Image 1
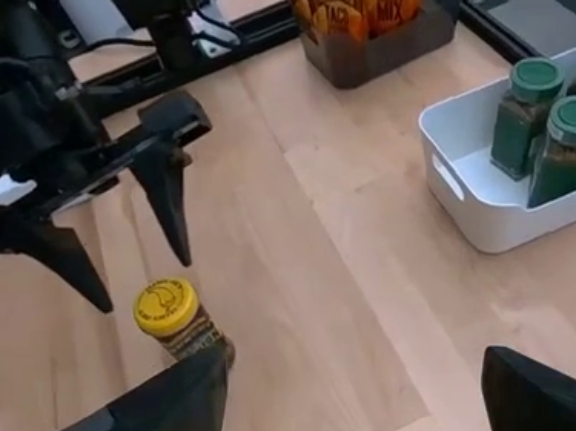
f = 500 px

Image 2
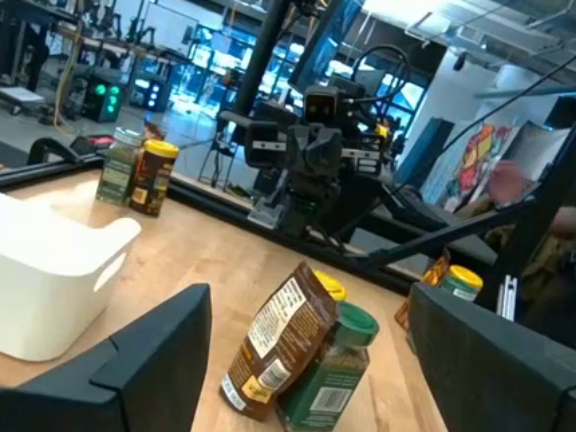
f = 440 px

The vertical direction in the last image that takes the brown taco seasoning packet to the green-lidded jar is down.
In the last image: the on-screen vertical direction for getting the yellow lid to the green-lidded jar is down
